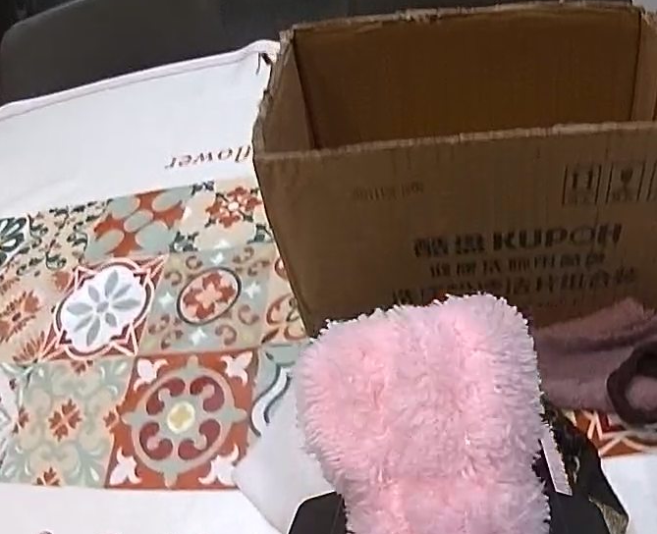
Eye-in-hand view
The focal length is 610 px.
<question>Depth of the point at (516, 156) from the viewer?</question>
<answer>24.8 centimeters</answer>
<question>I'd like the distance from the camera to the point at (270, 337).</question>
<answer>39.4 centimeters</answer>
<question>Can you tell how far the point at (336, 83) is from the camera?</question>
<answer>38.7 centimeters</answer>
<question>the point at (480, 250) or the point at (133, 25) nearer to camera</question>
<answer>The point at (480, 250)</answer>
